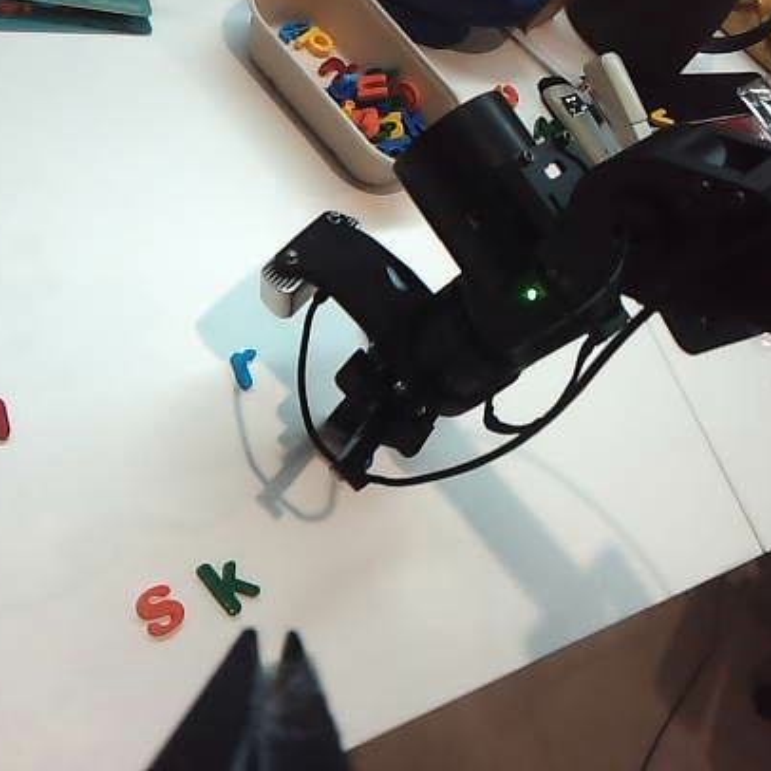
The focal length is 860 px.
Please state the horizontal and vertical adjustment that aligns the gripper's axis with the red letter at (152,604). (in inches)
left by 3.7, down by 10.2
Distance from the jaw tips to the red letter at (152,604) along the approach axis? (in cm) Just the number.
24.7
